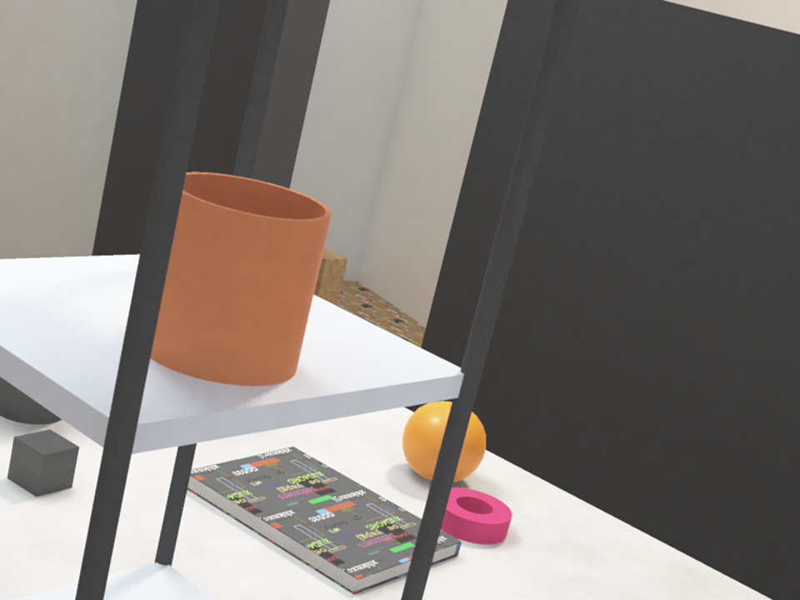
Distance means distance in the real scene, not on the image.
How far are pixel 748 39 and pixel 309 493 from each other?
0.69m

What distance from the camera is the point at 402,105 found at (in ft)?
16.63

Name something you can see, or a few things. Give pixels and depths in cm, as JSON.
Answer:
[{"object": "book", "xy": [317, 517], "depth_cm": 104.1}, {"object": "cube", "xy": [42, 462], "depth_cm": 98.7}]

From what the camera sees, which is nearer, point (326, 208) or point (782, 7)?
point (326, 208)

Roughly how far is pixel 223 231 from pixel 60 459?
0.45m

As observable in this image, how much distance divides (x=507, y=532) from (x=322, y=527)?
0.18m

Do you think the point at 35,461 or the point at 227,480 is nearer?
the point at 35,461

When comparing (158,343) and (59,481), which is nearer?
(158,343)

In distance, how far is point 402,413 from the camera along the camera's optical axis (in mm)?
1343

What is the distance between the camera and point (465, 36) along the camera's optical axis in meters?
4.76

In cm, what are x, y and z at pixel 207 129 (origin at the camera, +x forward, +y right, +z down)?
(287.7, -41.3, -36.5)

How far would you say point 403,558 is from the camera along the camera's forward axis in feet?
3.30

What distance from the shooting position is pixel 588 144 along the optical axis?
1.53 meters

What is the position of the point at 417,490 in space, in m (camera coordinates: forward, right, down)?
(1.169, 0.015, 0.166)

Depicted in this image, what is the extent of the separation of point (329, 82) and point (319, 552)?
4031 millimetres

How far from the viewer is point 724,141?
4.685 ft

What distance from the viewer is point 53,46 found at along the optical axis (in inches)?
169.88

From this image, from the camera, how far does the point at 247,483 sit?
107.0cm
